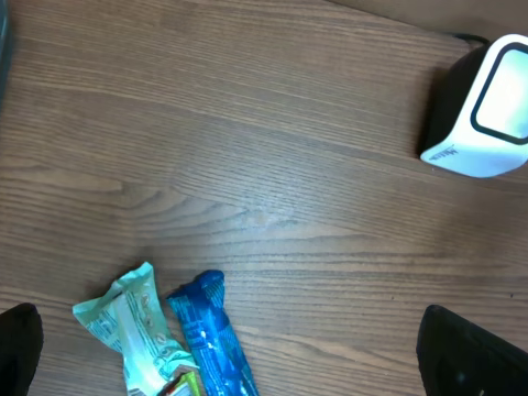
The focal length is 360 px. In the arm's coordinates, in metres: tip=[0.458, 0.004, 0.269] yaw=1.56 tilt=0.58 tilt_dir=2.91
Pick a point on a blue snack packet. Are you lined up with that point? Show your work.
Blue snack packet: pixel (195, 301)
Where the gripper would land: (185, 259)
Gap right in the image ≈ 0.008 m
Gap up in the image ≈ -0.037 m
Image right, in the arm's axes = (cos(yaw), sin(yaw)) = (cos(1.56), sin(1.56)) = (0.011, 1.000)
Image up, in the arm's axes = (-sin(yaw), cos(yaw)) = (-1.000, 0.011)
Move = gap right · image right + gap up · image up = 0.008 · (0.011, 1.000) + (-0.037) · (-1.000, 0.011) = (0.037, 0.008) m
New position = tip + move = (0.458, 0.004) + (0.037, 0.008) = (0.495, 0.012) m
Distance to move = √(0.037² + 0.008²) = 0.038 m
Lined up (within 0.02 m)? 0.038 ≥ 0.02, so no
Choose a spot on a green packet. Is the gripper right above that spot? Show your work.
Green packet: pixel (121, 317)
Where the gripper would land: (185, 259)
Gap right in the image ≈ -0.056 m
Gap up in the image ≈ -0.048 m
Image right, in the arm's axes = (cos(yaw), sin(yaw)) = (cos(1.56), sin(1.56)) = (0.011, 1.000)
Image up, in the arm's axes = (-sin(yaw), cos(yaw)) = (-1.000, 0.011)
Move = gap right · image right + gap up · image up = -0.056 · (0.011, 1.000) + (-0.048) · (-1.000, 0.011) = (0.047, -0.057) m
New position = tip + move = (0.458, 0.004) + (0.047, -0.057) = (0.505, -0.053) m
Distance to move = √(0.047² + (-0.057)²) = 0.074 m
Lined up (within 0.02 m)? 0.074 ≥ 0.02, so no
